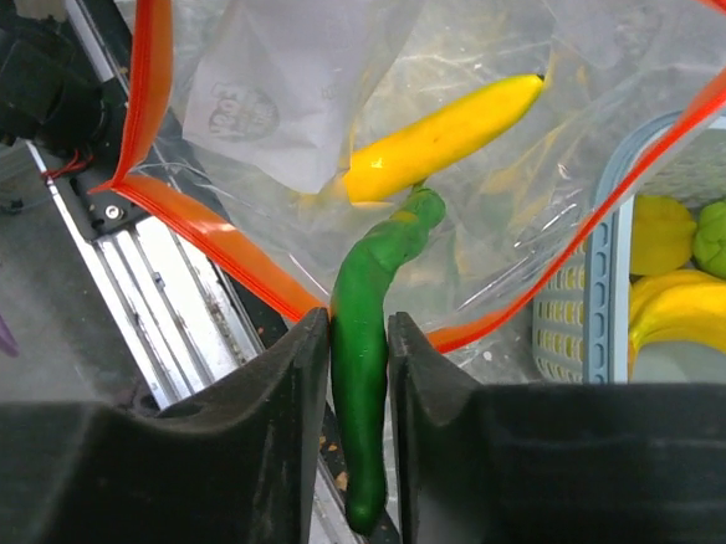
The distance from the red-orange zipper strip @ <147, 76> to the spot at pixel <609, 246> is 21.1 cm.
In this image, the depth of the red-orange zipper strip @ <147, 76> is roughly 12.6 cm.
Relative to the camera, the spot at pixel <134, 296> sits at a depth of 39.9 cm.
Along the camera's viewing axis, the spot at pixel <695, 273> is 35.7 cm out.
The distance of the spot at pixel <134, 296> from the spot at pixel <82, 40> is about 22.0 cm.
